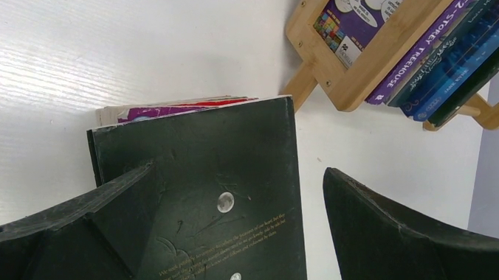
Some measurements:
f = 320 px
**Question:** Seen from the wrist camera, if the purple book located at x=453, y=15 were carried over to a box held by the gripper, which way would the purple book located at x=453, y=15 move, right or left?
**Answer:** left

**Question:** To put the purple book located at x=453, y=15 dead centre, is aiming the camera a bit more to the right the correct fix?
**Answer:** yes

